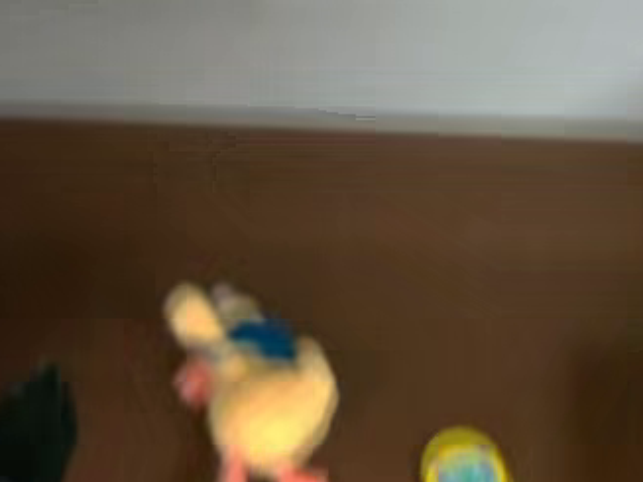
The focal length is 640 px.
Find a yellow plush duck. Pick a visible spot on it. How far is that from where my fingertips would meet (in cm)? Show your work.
Where the fingertips would meet: at (372, 397), depth ~ 9.5 cm
Yellow plush duck: at (254, 376), depth ~ 38.5 cm
Ahead = object depth - fingertip depth = 38.5 - 9.5 = 29.0 cm
Right of the fingertips ~ -7.4 cm
Down from the fingertips ~ 9.0 cm
Total distance = sqrt(ahead**2 + right**2 + down**2) = sqrt(29.0**2 + (-7.4)**2 + 9.0**2) = 31.3 cm
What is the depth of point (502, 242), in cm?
52.7
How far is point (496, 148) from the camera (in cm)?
60.6
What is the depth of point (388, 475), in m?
0.397
